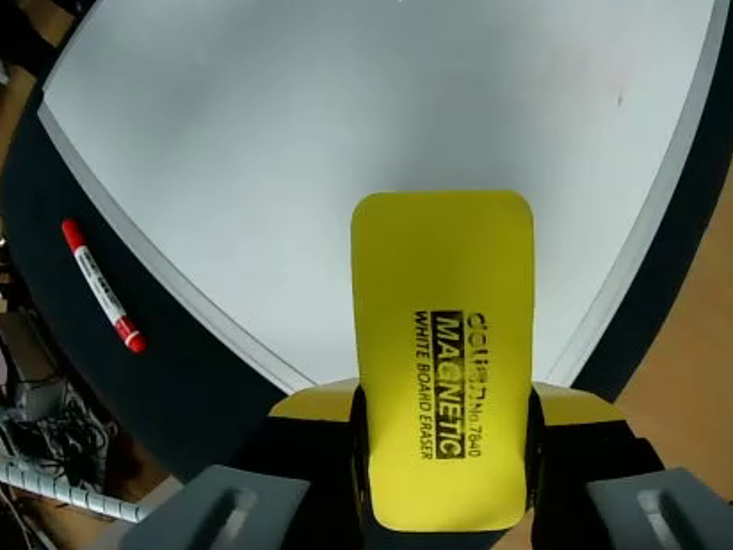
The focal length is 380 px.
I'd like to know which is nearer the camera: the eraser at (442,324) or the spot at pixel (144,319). eraser at (442,324)
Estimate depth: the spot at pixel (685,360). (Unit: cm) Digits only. 86.8
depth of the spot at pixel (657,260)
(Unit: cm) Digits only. 19.3
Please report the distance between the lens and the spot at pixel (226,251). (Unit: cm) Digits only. 23.6
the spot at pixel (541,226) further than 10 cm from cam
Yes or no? Yes.
